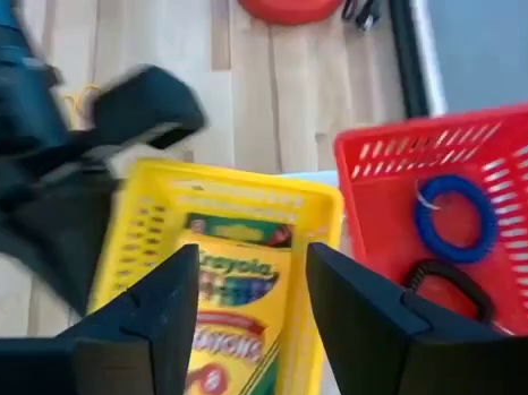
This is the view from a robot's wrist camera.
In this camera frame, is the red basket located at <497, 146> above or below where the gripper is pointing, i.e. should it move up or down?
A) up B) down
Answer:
A
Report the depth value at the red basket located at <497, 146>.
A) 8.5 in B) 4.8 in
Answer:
A
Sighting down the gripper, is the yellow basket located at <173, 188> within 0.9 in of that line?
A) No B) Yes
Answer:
A
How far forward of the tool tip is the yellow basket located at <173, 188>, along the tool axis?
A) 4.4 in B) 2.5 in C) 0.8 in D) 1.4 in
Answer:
A
